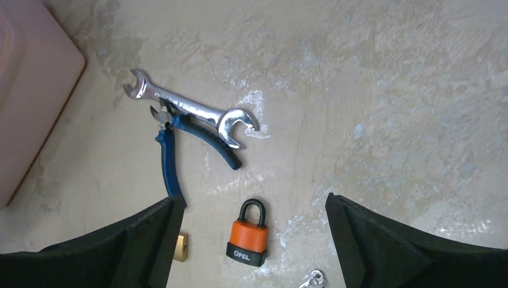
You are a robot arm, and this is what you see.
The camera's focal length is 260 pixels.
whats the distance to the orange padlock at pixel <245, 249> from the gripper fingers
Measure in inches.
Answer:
6.8 inches
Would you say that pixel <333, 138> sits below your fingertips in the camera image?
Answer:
no
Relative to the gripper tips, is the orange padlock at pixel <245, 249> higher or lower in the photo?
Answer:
lower
